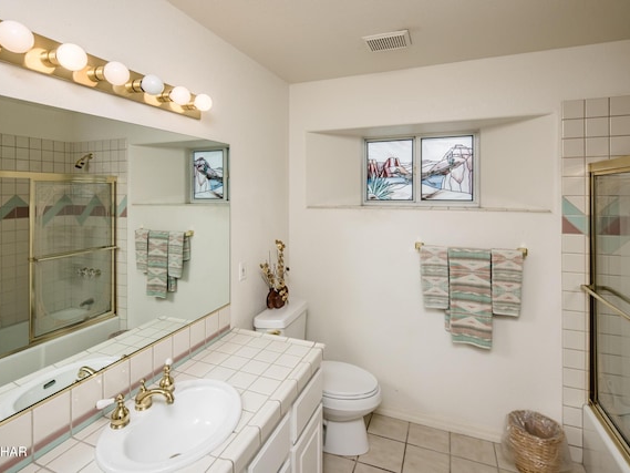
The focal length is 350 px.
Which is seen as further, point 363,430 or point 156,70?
point 363,430

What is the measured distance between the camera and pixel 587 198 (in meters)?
1.93

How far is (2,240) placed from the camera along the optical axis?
2.98ft

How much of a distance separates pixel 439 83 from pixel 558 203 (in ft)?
3.16

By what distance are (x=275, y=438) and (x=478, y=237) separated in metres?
1.61

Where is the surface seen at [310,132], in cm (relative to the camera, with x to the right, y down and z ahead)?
(-4, -73, 247)

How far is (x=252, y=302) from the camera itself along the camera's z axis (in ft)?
6.99

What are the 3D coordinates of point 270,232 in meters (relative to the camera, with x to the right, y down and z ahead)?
(-0.30, -0.03, 2.31)

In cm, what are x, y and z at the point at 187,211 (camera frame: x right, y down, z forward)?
(-60, -12, 163)

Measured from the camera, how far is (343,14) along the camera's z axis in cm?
157

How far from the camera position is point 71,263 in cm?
110

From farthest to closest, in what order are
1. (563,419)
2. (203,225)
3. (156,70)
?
(563,419) > (203,225) > (156,70)

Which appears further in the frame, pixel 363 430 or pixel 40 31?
pixel 363 430

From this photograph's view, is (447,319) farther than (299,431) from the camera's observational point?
Yes

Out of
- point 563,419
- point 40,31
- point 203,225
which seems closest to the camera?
point 40,31

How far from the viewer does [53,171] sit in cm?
102

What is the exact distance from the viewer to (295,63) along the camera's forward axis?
83.2 inches

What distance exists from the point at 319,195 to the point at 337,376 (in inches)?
47.9

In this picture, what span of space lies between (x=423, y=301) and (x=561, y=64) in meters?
1.52

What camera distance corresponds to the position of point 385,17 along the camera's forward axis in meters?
1.60

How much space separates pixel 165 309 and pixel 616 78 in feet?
8.18

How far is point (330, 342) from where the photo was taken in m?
2.51

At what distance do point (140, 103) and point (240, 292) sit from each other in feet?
3.64
